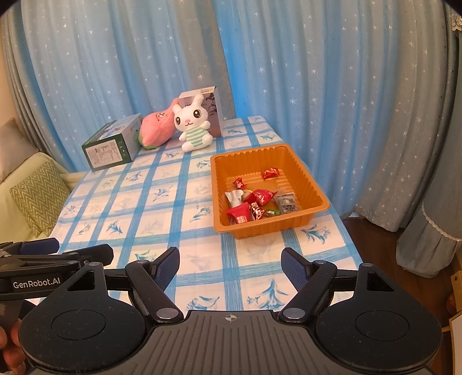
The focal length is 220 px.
Can you estimate how wide the orange tray actually is in mm?
=> around 216 millimetres
Which object, the glossy red snack packet at (241, 213) or the small carton at (114, 145), has more distance to the camera?
=> the small carton
Between the orange tray at (247, 163) and the white bunny plush at (191, 117), what's the distance in mm?
=> around 271 millimetres
